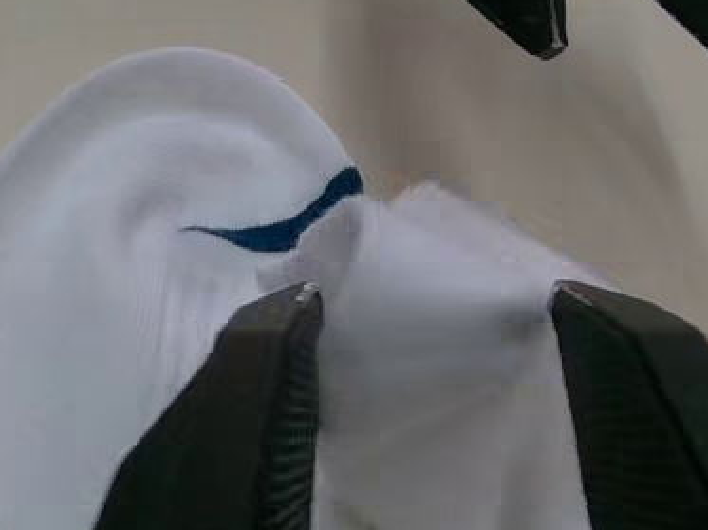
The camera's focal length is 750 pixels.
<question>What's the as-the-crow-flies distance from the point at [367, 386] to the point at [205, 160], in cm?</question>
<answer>7.0 centimeters</answer>
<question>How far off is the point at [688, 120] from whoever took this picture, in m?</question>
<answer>0.221 meters</answer>
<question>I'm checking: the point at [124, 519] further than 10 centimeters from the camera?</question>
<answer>No</answer>
